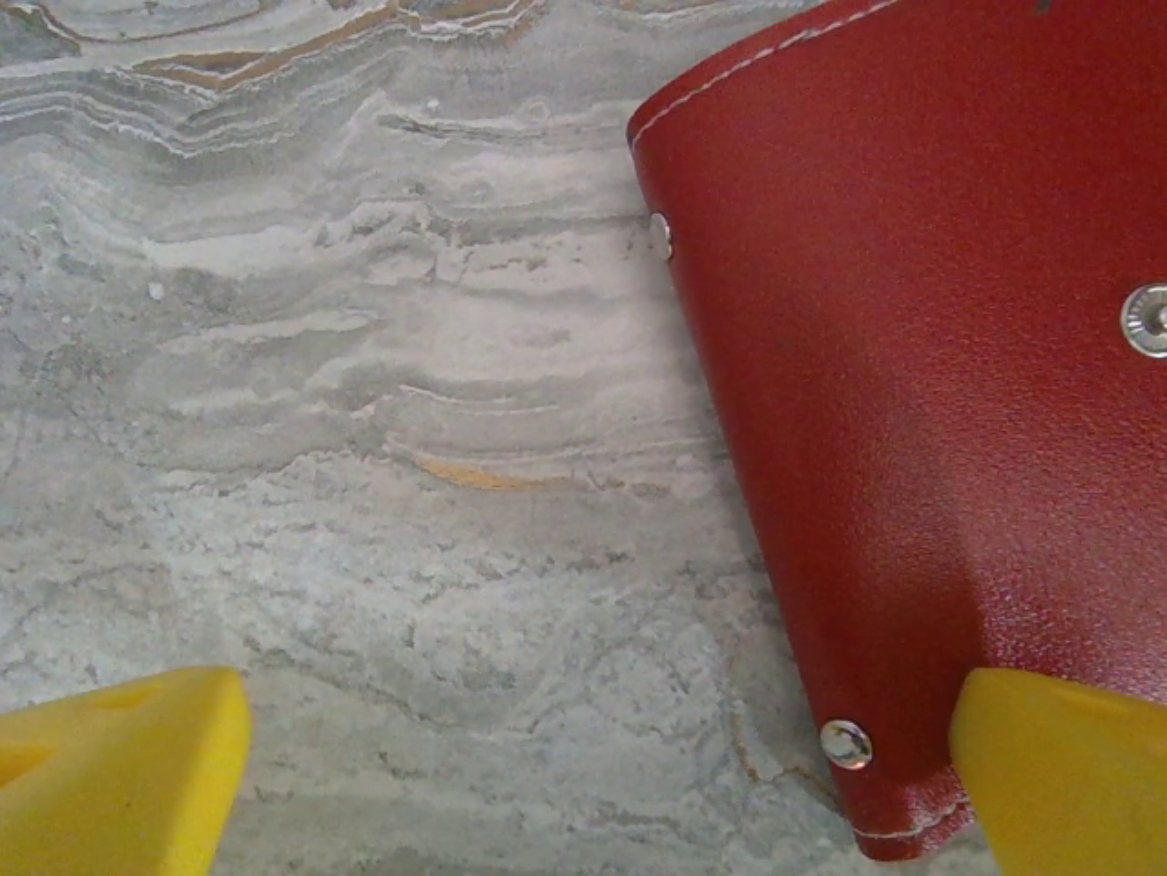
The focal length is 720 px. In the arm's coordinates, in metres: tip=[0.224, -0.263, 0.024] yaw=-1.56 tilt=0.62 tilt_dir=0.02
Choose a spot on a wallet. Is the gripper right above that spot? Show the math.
Wallet: at (932, 365)
Spot straight below the gripper: (603, 694)
Offset right in the picture ≈ 0.043 m
Offset up in the picture ≈ 0.044 m
Picture right, in the arm's axes = (cos(yaw), sin(yaw)) = (cos(-1.56), sin(-1.56)) = (0.011, -1.000)
Picture up, in the arm's axes = (-sin(yaw), cos(yaw)) = (1.000, 0.011)
Move = offset right × picture right + offset up × picture up = 0.043 × (0.011, -1.000) + 0.044 × (1.000, 0.011) = (0.044, -0.043) m
Target = tip + move = (0.224, -0.263) + (0.044, -0.043) = (0.268, -0.306) m
Distance to move = √(0.044² + (-0.043)²) = 0.062 m
Lined up (within 0.02 m)? 0.062 ≥ 0.02, so no
